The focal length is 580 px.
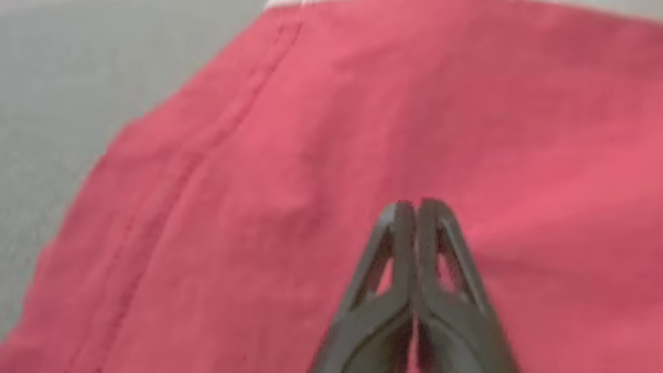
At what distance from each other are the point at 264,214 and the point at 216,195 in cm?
1.2

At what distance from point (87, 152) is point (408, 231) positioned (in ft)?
0.557

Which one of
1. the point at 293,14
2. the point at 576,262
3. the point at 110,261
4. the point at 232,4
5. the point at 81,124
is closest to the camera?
the point at 576,262

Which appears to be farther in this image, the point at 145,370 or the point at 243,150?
the point at 243,150

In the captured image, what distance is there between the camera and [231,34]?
27.1cm

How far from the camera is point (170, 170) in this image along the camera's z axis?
0.129 meters

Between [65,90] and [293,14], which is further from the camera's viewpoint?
[65,90]

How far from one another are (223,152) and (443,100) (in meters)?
0.049

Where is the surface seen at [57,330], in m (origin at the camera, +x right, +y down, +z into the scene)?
(-0.051, 0.027, 0.117)

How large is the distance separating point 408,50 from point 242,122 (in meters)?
0.041

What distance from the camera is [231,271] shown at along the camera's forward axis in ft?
0.375

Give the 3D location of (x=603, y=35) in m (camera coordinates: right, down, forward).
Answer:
(0.062, -0.034, 0.125)

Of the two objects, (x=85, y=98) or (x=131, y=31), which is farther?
(x=131, y=31)

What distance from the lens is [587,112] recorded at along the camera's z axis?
4.74 inches

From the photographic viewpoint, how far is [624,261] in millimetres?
93

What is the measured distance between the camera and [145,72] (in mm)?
263

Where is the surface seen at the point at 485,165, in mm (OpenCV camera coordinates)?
(33, -4, 120)

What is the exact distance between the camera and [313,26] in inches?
5.85

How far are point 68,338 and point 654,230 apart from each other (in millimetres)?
108

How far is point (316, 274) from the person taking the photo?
0.114 m

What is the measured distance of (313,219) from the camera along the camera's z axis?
0.387 feet

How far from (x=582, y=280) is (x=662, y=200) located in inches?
0.80

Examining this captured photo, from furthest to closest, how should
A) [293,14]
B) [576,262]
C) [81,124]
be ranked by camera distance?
[81,124], [293,14], [576,262]
